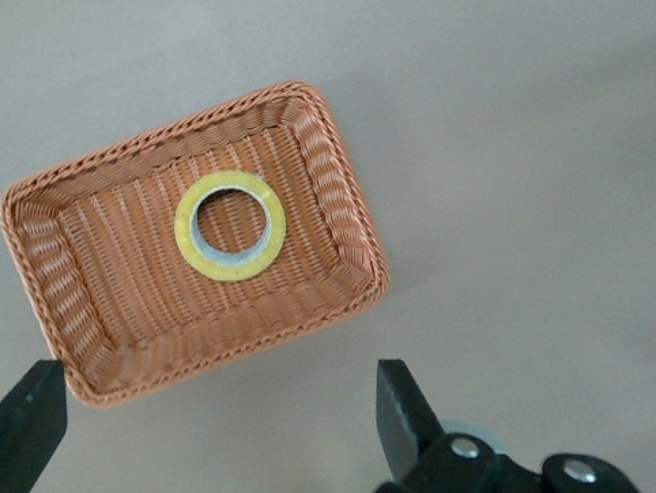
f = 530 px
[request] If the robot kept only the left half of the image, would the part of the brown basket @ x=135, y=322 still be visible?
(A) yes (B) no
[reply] A
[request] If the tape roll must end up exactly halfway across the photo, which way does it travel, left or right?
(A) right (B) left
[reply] A
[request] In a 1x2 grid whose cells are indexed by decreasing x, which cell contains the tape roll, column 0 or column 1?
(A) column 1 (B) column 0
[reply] A
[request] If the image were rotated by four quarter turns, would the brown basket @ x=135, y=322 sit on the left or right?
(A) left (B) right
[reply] A
